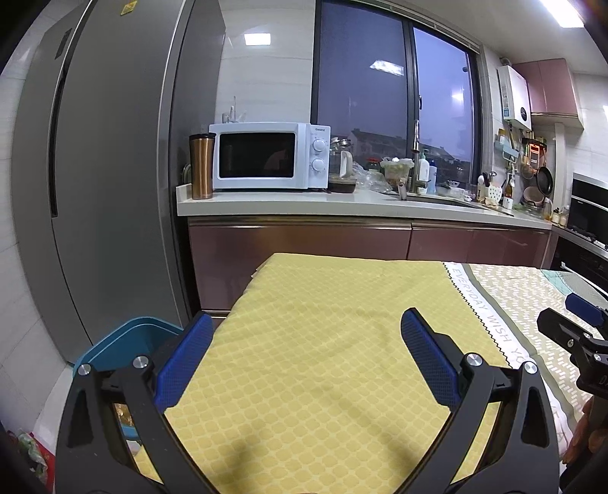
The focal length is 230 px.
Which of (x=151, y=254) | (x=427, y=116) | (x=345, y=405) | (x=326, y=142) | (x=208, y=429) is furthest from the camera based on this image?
(x=427, y=116)

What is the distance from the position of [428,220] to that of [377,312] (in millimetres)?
590

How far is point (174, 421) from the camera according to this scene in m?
0.13

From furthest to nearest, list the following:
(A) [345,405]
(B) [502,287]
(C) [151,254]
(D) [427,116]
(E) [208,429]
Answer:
(D) [427,116] → (C) [151,254] → (B) [502,287] → (A) [345,405] → (E) [208,429]

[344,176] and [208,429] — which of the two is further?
[344,176]

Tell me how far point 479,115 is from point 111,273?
2.52 metres

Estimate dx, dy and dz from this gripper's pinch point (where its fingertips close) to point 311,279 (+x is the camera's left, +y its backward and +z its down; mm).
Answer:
(-9, -257, 22)

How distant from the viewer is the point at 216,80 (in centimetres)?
88.1

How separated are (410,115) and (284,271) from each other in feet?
4.75

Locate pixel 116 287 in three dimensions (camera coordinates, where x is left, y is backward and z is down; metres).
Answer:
(0.603, -0.553, 0.133)

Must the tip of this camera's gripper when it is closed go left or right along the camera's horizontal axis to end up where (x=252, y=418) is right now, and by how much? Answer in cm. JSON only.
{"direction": "left", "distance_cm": 4.4}

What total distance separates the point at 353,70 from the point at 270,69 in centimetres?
52.9

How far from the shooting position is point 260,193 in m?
0.77

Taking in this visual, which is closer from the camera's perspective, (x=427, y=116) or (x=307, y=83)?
(x=307, y=83)

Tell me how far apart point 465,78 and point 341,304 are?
2.20 metres

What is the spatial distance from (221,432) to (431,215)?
83.5 centimetres

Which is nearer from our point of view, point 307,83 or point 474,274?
point 474,274

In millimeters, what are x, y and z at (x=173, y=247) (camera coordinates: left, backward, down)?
(396, -616, 7)

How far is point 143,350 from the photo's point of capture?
31.1 centimetres

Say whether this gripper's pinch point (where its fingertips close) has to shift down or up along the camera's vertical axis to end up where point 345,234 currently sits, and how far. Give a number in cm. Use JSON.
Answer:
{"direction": "up", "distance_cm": 7.0}

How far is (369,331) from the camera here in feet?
0.87

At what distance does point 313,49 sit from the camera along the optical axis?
101.4 cm

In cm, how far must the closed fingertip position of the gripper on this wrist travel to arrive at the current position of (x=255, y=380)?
11.7

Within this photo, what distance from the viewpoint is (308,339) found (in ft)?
0.82

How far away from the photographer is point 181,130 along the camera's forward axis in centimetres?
60.0

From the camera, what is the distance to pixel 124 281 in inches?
21.77

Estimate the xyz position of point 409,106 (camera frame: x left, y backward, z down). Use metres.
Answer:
(-0.687, -1.250, -0.922)
